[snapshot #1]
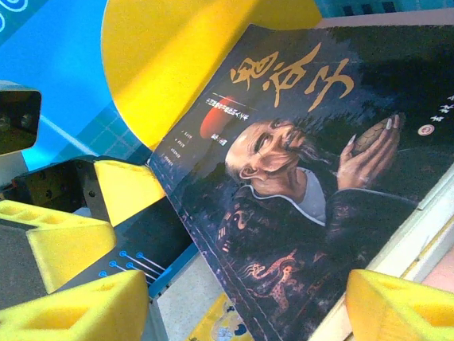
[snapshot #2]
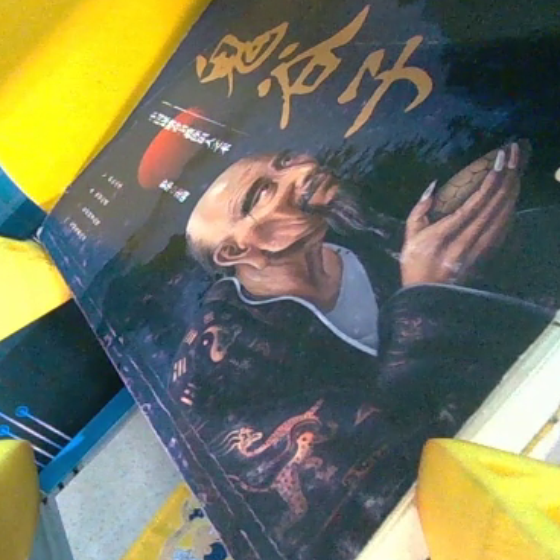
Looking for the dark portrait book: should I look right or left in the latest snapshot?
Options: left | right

right

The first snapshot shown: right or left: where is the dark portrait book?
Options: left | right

right

